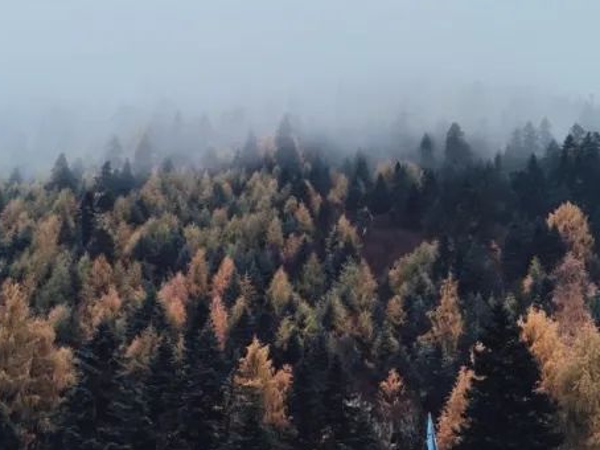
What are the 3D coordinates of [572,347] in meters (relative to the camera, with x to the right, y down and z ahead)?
(17.92, 8.13, 60.13)

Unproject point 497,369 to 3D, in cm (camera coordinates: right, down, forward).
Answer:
(1062, 786, 4915)

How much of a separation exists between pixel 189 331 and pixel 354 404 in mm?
20373

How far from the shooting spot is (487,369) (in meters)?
49.2

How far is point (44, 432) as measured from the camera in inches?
2566

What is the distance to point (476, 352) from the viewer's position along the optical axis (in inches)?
1937

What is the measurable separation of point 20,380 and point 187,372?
15.0 meters

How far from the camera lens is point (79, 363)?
55745 millimetres

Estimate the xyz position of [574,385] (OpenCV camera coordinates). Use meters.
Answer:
(15.98, 9.45, 53.27)

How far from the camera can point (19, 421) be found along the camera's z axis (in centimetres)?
6701

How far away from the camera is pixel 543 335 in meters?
61.4

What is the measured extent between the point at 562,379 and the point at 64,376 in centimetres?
3820

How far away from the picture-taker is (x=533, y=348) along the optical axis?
196 feet

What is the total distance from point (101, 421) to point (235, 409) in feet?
42.6

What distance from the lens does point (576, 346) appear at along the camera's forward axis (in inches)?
2228

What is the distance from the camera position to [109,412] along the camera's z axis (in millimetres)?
53925

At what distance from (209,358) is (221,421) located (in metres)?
6.73
